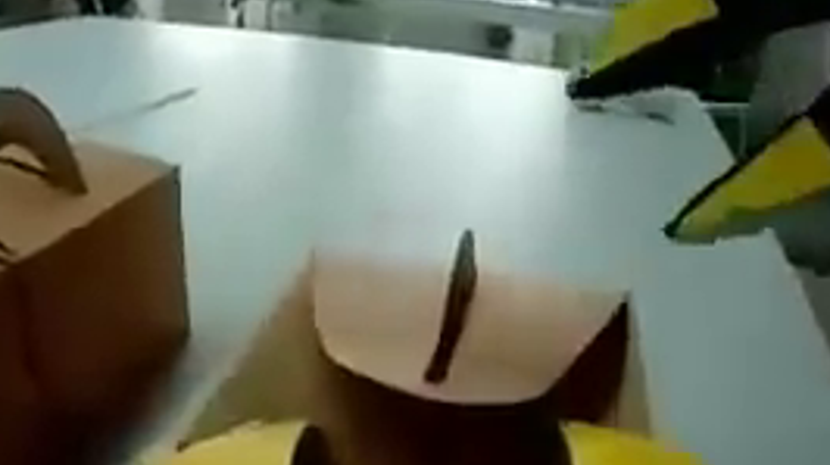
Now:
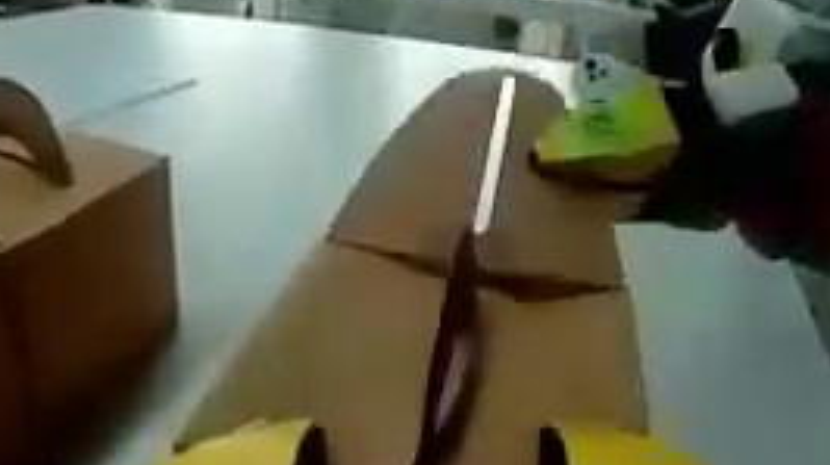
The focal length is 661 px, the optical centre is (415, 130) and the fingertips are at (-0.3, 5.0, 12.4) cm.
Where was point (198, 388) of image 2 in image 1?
[203, 396]
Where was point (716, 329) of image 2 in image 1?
[722, 333]
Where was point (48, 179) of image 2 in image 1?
[60, 188]
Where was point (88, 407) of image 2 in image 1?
[100, 417]
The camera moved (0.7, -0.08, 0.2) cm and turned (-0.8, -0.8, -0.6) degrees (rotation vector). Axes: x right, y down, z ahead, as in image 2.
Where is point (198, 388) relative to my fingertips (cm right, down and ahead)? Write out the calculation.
In image 1: (203, 396)
Lens distortion: too large to triangulate
Estimated depth: about 23.9 cm
Right of the camera: about -8.7 cm
Down from the camera: about 10.3 cm
Offset = (right, down, depth) - fingertips = (-8.7, 10.3, 23.9) - (-0.3, 5.0, 12.4) = (-8.4, 5.3, 11.5) cm
Would closing now pinch that exact spot? no
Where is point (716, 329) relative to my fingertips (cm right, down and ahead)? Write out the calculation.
In image 1: (722, 333)
Lens distortion: too large to triangulate
Estimated depth: about 31.4 cm
Right of the camera: about 16.0 cm
Down from the camera: about 10.5 cm
Offset = (right, down, depth) - fingertips = (16.0, 10.5, 31.4) - (-0.3, 5.0, 12.4) = (16.3, 5.5, 19.0) cm
Would closing now pinch that exact spot? no
